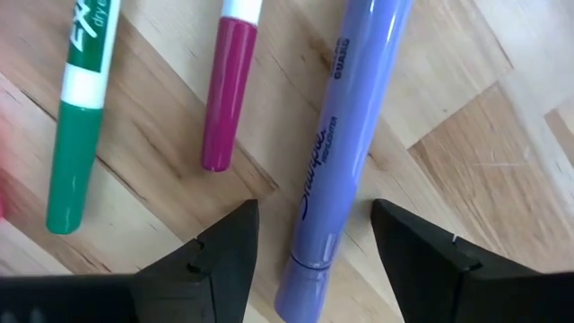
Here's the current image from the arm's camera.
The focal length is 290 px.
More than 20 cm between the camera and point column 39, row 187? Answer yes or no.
no
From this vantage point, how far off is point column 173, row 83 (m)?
0.087 m
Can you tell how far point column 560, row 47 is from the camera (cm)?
9.2 cm
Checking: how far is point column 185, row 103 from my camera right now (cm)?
8.9 cm
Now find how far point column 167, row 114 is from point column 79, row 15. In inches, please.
1.3 in
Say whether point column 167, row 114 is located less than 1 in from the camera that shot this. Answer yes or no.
no
